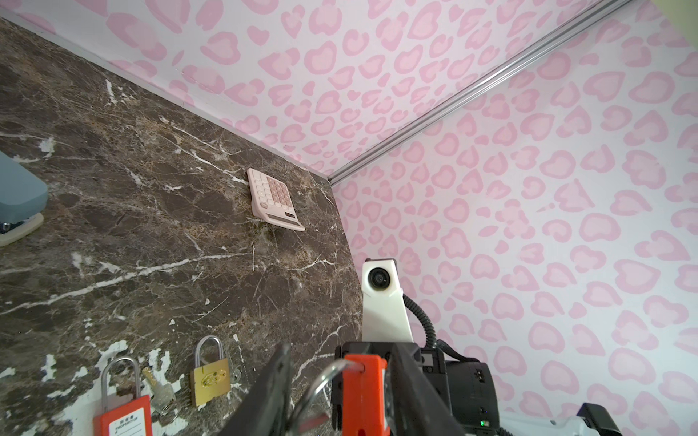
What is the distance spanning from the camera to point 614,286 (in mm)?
566

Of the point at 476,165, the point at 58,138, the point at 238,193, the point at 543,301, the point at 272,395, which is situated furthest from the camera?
the point at 476,165

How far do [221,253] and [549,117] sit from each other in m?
0.857

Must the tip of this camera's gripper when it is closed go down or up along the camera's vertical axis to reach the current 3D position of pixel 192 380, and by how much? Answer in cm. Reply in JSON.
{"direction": "down", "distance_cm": 13.8}

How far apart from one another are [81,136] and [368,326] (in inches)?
16.42

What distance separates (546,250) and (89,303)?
0.886m

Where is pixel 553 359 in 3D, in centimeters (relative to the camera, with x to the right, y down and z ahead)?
(52.8, 32.7, 60.2)

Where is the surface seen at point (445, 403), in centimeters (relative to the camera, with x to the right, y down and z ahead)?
(8.7, 14.2, 19.9)

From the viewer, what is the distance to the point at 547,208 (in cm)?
64.1

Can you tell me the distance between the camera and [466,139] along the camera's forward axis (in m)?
0.750

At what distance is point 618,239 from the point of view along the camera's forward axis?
1.877 feet

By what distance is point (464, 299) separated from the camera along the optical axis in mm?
713

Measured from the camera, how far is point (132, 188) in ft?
1.110

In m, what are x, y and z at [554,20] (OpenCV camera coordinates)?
(0.546, -0.467, 0.619)

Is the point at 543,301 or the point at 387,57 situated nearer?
the point at 387,57

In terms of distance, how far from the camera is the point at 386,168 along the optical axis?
87.5 cm

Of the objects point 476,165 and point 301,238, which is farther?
point 476,165

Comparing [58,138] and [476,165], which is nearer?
[58,138]

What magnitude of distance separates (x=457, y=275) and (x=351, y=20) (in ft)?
2.180

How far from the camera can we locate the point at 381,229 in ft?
2.839

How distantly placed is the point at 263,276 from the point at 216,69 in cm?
38.1

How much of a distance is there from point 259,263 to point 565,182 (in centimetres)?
77.1

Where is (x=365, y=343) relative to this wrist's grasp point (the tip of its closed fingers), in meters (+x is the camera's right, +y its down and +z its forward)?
(0.024, 0.057, 0.129)

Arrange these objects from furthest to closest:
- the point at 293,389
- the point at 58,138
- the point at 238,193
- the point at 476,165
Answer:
the point at 476,165 > the point at 238,193 > the point at 293,389 > the point at 58,138

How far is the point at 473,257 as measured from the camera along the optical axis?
0.714m

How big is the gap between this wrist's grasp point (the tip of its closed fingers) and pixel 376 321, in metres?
0.159

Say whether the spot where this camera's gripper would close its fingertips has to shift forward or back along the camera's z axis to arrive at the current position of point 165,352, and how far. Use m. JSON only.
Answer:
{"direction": "forward", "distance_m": 0.204}
